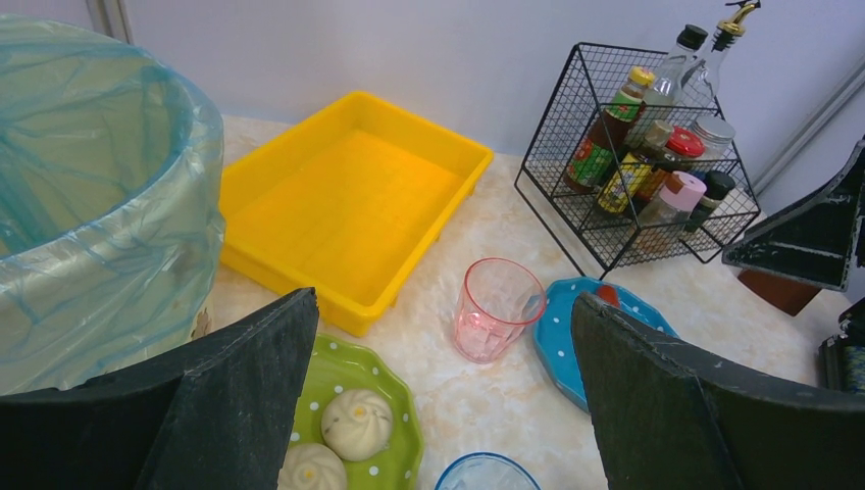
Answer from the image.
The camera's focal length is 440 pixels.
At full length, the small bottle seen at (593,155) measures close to 19.0 cm.
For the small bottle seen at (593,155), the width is 4.9 cm.
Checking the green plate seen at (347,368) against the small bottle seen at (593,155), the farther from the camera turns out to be the small bottle.
